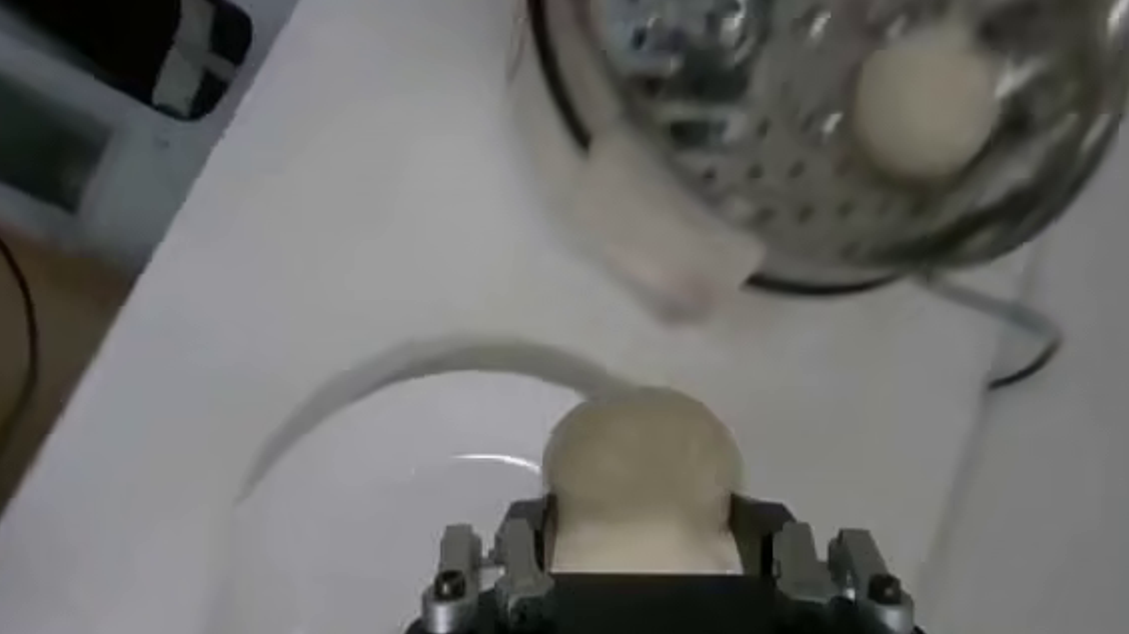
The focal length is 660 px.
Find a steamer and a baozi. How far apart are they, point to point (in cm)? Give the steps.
Steamer: at (767, 127), depth ≈ 33.9 cm
Baozi: at (927, 99), depth ≈ 31.7 cm
Offset across the image ≈ 7.4 cm
Depth offset = 33.9 - 31.7 = 2.2 cm
Total distance = √(offset across the image² + depth offset²) = √(7.4² + 2.2²) = 7.7 cm
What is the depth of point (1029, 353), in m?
0.557
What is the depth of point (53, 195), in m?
0.811
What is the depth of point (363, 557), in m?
0.407
